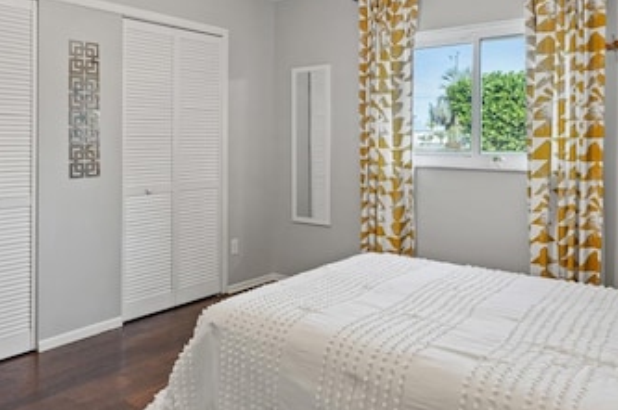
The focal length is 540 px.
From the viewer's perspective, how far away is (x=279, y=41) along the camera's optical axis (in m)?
4.75

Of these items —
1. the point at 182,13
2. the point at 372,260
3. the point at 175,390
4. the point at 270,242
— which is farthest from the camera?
the point at 270,242

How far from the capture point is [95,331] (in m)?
3.61

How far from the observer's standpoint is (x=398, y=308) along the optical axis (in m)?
2.43

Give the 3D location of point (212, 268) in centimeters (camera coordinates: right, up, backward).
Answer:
(-80, -50, -444)

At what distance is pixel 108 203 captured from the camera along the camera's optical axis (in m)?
3.60

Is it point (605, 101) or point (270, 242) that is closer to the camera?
point (605, 101)

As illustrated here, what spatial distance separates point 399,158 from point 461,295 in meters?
1.59

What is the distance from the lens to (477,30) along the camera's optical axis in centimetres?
371

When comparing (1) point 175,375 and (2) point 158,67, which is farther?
(2) point 158,67

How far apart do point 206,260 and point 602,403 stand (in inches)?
125

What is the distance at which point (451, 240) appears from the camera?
13.1 ft

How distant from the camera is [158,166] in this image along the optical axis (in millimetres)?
3903

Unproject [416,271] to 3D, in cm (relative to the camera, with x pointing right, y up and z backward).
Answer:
(58, -35, -309)

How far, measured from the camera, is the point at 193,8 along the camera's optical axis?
400 centimetres

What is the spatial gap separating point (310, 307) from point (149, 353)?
1457mm

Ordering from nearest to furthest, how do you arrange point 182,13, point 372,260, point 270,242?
1. point 372,260
2. point 182,13
3. point 270,242

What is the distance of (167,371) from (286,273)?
1.92 m

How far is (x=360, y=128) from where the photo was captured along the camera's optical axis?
424cm

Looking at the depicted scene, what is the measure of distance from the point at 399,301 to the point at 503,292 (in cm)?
58

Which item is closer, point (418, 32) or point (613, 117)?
point (613, 117)

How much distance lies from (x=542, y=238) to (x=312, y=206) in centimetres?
186

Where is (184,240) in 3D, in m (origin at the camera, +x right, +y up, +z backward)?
(-0.98, -0.26, -4.18)
